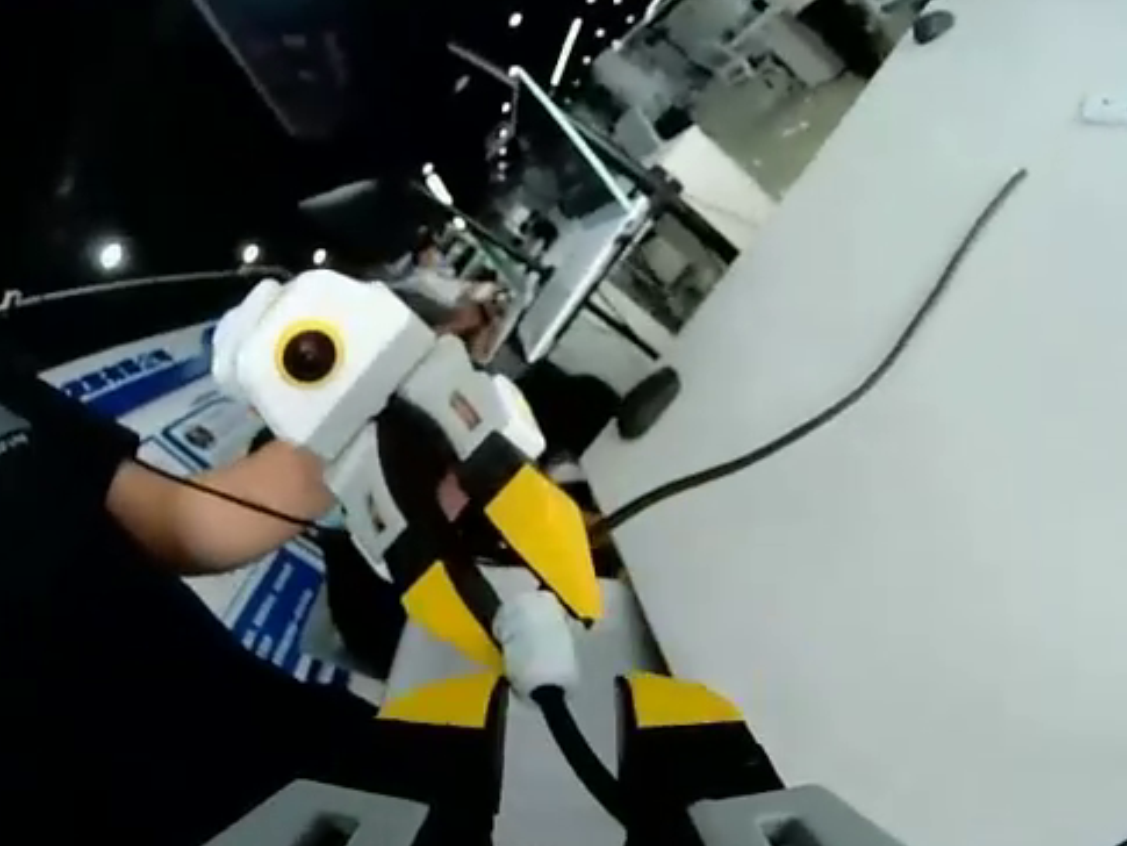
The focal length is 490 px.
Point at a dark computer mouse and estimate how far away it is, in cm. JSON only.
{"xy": [647, 400], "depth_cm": 54.3}
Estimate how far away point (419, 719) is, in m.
0.080
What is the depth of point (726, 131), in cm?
395.5
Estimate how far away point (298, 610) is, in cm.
172.7
